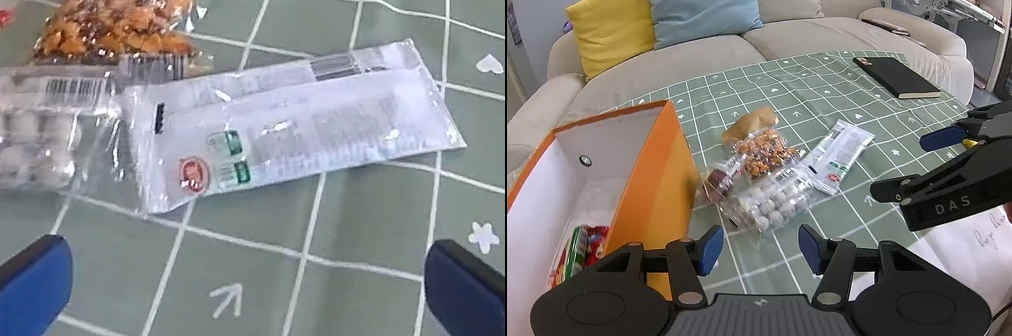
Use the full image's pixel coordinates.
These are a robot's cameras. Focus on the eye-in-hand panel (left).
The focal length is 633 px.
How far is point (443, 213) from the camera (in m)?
0.245
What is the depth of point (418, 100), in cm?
26.9
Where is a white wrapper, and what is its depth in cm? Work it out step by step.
Pixel: (284, 124)
Endpoints: (130, 155), (437, 85)
Apparent size = sqrt((437 - 130)**2 + (155 - 85)**2) = 315 px
Physical size ~ 13.8 cm
Depth = focal length * physical size / apparent size = 633 * 13.8 / 315 = 27.7 cm
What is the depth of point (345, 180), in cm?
25.4
